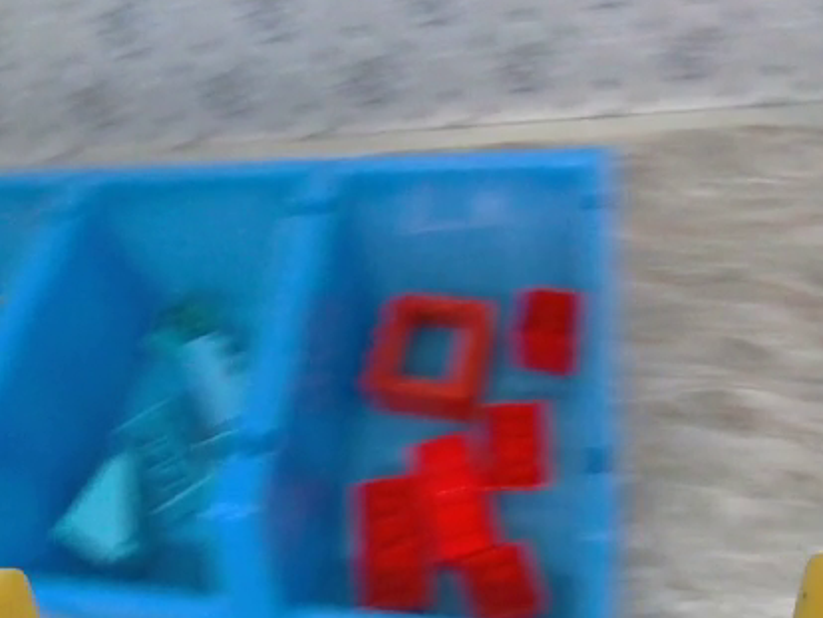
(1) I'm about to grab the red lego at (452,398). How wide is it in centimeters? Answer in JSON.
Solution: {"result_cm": 6.7}
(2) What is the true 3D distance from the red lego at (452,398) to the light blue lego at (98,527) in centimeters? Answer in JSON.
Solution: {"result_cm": 19.9}
